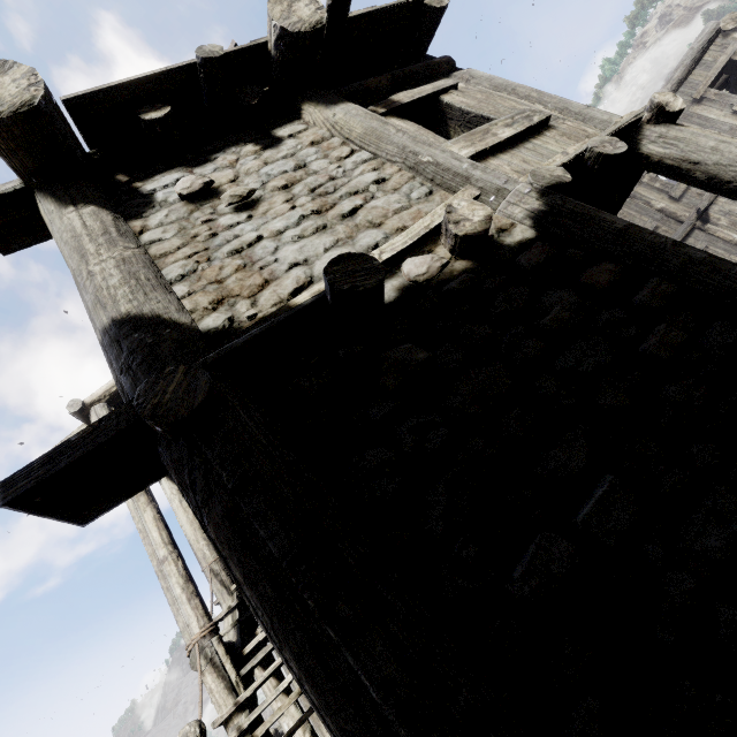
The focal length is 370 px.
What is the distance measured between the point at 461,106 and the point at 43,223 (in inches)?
174

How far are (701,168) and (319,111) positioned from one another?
3.72 m

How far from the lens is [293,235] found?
8.83 feet

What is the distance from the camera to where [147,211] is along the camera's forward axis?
2.99 m

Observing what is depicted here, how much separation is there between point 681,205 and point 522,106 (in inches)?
440

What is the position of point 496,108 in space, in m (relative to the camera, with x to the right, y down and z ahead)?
(1.42, -2.87, 4.07)

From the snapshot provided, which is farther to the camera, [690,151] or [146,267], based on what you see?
[690,151]

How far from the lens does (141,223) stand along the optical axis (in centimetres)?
288

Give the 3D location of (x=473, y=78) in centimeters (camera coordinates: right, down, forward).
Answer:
(131, -361, 459)

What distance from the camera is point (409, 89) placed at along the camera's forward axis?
15.2 feet

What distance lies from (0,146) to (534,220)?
12.6ft

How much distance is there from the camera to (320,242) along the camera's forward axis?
103 inches

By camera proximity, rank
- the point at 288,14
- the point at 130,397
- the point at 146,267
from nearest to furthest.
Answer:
the point at 130,397
the point at 146,267
the point at 288,14

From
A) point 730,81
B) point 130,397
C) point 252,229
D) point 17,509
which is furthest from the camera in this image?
point 730,81

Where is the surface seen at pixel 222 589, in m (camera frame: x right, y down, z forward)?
(-3.06, 4.63, 7.73)

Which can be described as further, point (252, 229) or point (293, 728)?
point (293, 728)

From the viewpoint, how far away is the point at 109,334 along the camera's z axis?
6.74 feet

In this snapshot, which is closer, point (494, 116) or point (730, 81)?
point (494, 116)

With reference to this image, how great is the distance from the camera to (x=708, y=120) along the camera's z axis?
10.8m

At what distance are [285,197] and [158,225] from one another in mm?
1006

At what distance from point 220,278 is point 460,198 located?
1793mm

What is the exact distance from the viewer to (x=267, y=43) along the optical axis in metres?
3.63

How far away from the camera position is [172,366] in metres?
1.67
